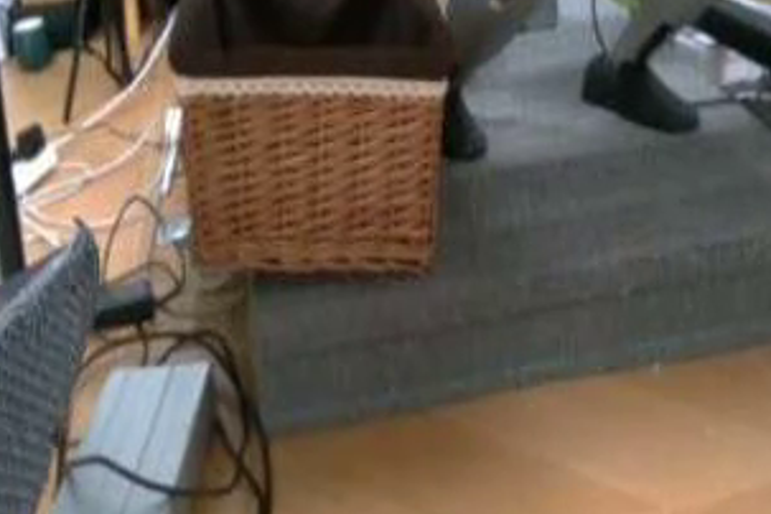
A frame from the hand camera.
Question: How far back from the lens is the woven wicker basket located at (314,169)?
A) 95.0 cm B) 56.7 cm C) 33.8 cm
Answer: A) 95.0 cm

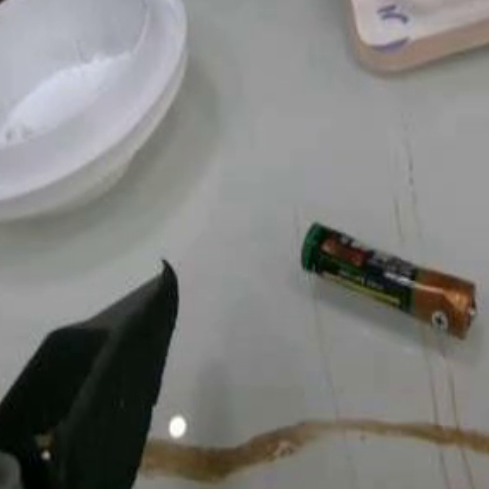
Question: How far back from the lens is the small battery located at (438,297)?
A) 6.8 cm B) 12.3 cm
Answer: B) 12.3 cm

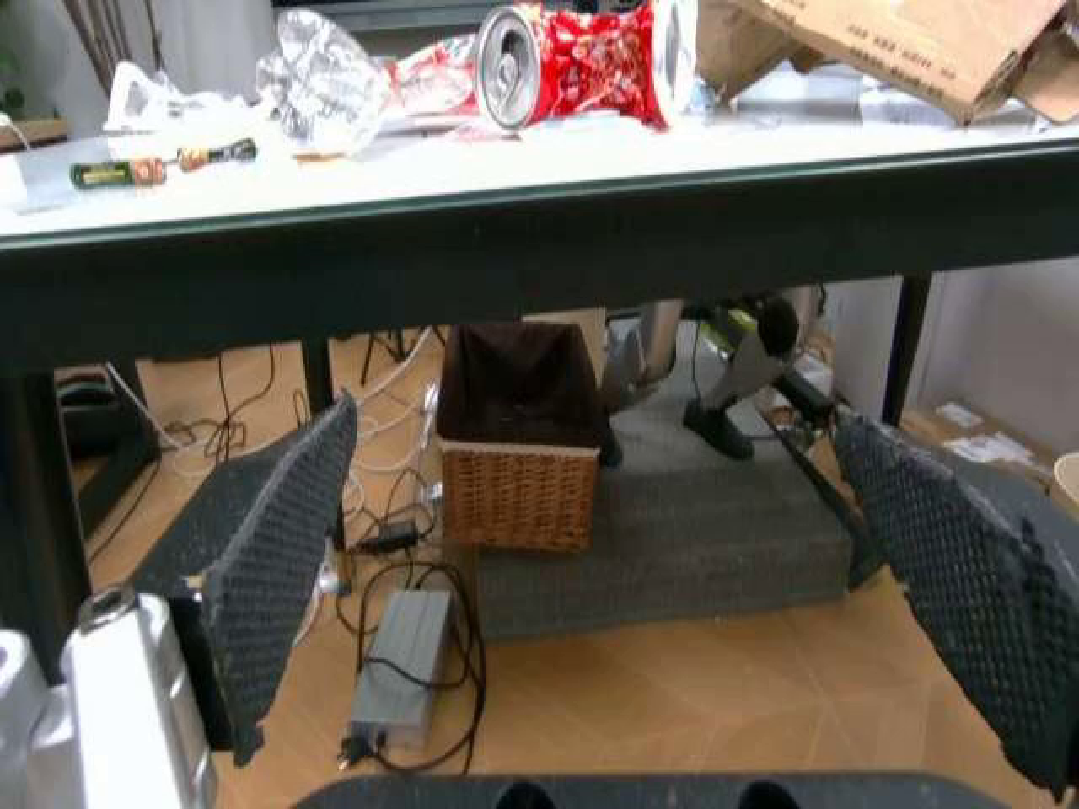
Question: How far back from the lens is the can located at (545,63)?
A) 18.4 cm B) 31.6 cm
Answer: B) 31.6 cm

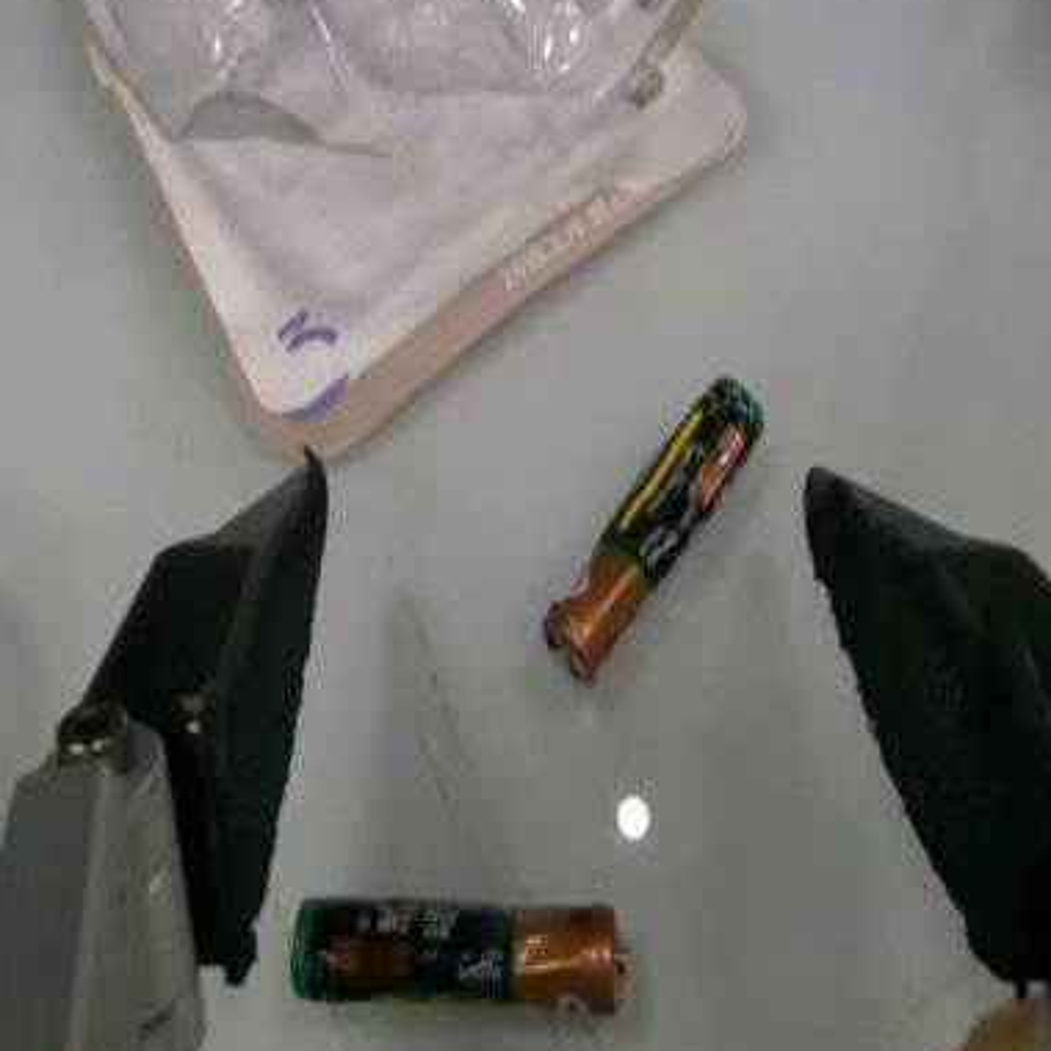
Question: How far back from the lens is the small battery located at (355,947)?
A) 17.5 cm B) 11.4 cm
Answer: B) 11.4 cm

